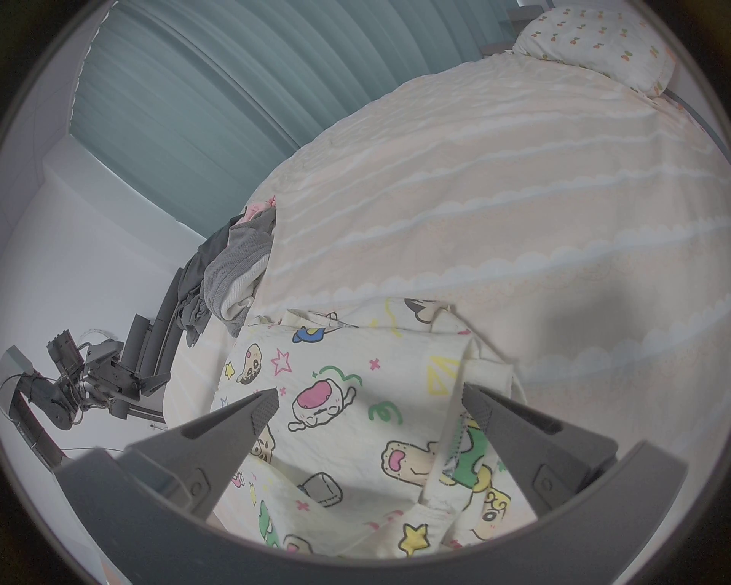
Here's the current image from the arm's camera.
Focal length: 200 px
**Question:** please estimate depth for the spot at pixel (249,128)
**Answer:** 97.3 cm

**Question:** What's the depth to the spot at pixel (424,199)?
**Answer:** 20.5 cm

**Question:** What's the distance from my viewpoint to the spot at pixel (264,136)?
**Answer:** 103.9 cm

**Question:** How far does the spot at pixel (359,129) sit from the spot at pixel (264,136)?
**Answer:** 101.4 cm

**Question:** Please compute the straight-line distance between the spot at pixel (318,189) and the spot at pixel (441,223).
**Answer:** 33.6 cm

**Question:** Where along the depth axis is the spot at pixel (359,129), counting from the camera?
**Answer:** 51.8 cm

